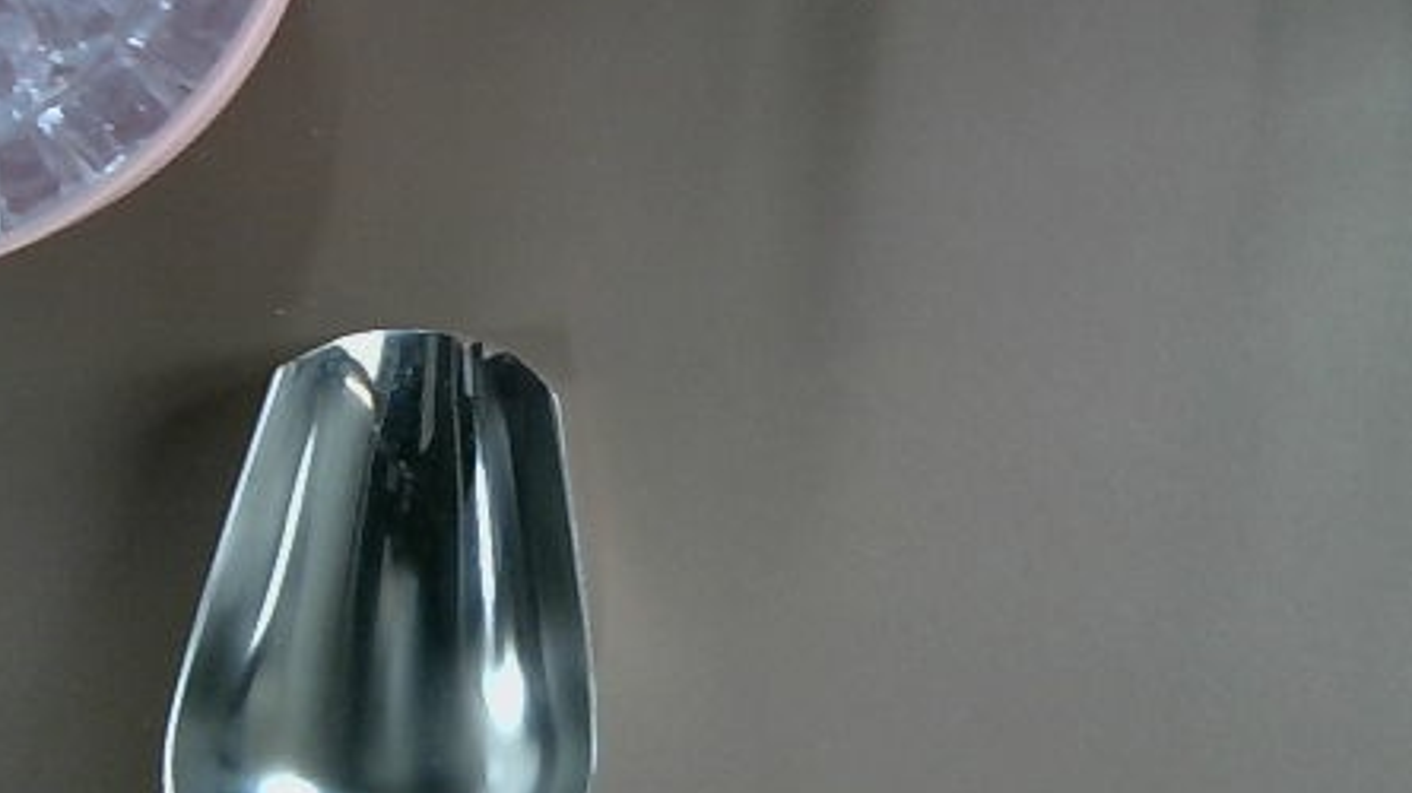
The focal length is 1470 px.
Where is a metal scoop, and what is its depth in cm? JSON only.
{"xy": [379, 750], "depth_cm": 34.1}
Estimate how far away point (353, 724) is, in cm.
34.1
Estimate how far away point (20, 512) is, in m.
0.368
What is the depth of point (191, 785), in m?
0.331
